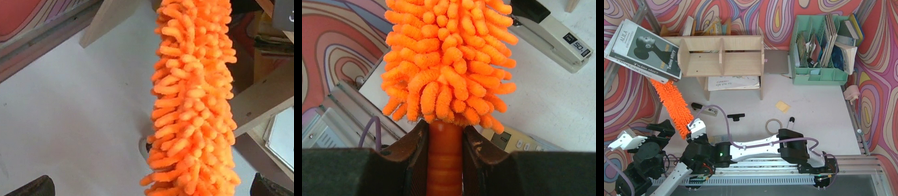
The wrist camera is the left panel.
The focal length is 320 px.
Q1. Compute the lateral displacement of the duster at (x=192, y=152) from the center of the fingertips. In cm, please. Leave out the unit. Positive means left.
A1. -3

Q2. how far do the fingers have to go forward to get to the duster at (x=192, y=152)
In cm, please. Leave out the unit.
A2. 6

